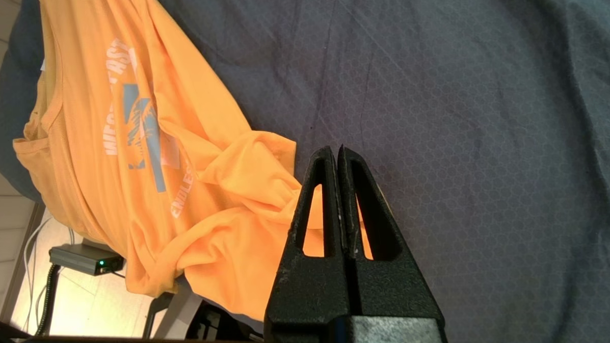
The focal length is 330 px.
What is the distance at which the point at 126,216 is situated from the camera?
14.05 inches

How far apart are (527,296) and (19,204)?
163.8cm

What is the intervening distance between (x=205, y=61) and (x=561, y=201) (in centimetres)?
32.4

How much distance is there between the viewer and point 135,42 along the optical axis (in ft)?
1.175

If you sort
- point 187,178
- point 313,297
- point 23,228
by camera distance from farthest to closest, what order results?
point 23,228 > point 187,178 > point 313,297

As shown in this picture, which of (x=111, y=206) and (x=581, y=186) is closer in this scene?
(x=581, y=186)

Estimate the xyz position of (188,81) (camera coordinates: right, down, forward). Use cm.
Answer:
(-11.8, -9.1, 33.1)

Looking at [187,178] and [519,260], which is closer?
[519,260]

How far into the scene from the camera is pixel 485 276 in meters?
0.235

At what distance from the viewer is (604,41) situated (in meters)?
0.216

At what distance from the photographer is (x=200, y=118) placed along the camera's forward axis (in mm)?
323

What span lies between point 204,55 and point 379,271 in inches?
13.30

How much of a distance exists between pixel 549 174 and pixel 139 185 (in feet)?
1.213

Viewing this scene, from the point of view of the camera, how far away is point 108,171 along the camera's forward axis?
366mm

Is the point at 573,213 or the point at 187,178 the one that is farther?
the point at 187,178

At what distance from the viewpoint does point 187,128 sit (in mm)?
328

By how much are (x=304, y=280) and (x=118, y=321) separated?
1.374 m

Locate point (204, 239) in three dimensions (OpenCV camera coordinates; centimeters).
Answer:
(-9.7, 6.6, 31.9)

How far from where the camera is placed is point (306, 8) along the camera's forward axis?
31.3 cm

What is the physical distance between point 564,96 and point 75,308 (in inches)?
62.95

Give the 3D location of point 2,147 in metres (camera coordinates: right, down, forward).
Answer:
(-0.430, -0.034, 0.463)

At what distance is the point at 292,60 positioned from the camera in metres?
0.315

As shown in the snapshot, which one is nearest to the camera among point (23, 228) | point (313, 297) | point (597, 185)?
point (313, 297)
